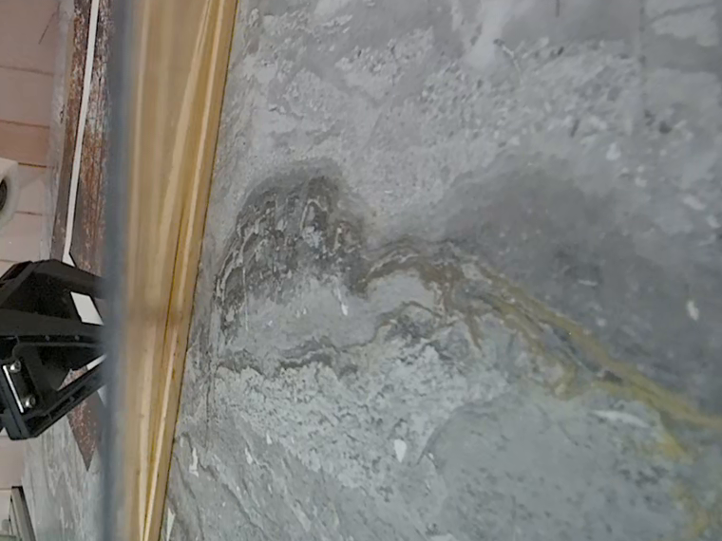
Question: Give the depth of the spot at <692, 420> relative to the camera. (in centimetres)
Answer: 14.8 centimetres.

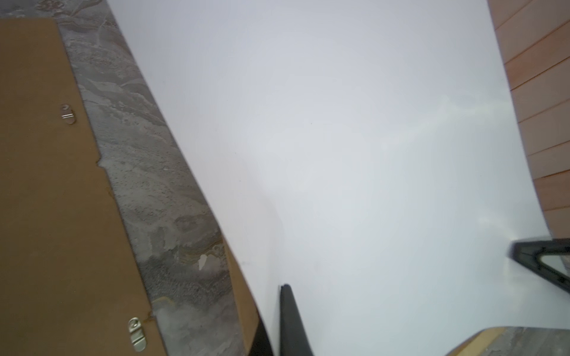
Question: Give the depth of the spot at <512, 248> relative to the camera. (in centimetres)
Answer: 15.0 centimetres.

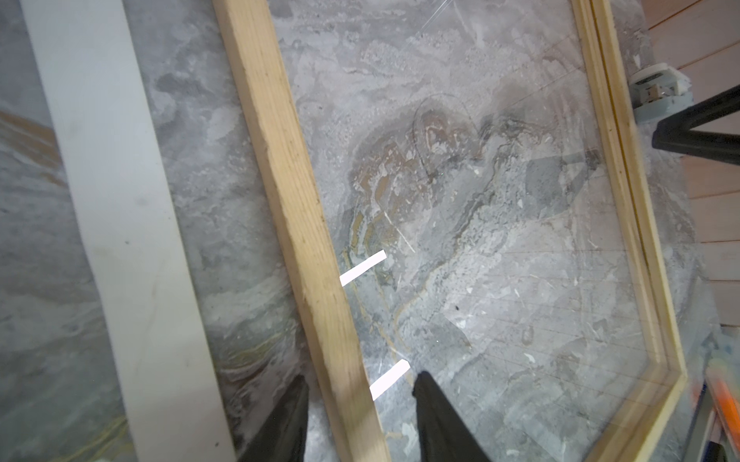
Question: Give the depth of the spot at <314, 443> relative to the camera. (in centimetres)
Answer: 10.5 centimetres.

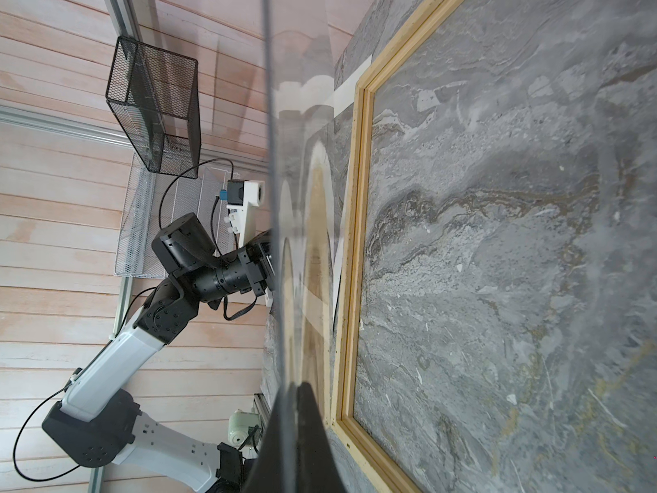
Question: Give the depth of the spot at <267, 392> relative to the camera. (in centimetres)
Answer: 74.7 centimetres.

